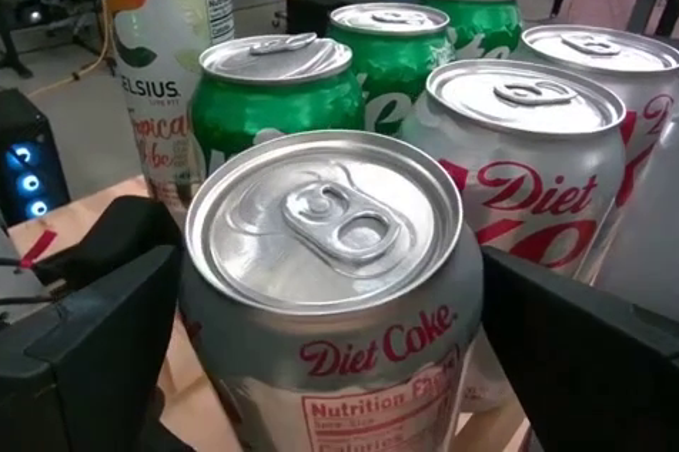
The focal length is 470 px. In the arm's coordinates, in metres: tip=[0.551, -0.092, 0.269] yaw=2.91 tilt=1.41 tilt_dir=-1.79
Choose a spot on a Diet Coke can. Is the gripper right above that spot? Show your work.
Diet Coke can: at (331, 281)
Going straight down, the gripper lands at: (336, 269)
Gap right in the picture ≈ -0.003 m
Gap up in the picture ≈ -0.024 m
Picture right, in the arm's axes = (cos(yaw), sin(yaw)) = (cos(2.91), sin(2.91)) = (-0.973, 0.230)
Picture up, in the arm's axes = (-sin(yaw), cos(yaw)) = (-0.230, -0.973)
Move = gap right * picture right + gap up * picture up = -0.003 * (-0.973, 0.230) + (-0.024) * (-0.230, -0.973) = (0.008, 0.023) m
Target = tip + move = (0.551, -0.092) + (0.008, 0.023) = (0.559, -0.069) m
Distance to move = sqrt(0.008^2 + 0.023^2) = 0.024 m
Lined up (within 0.02 m)? 0.024 >= 0.02, so no
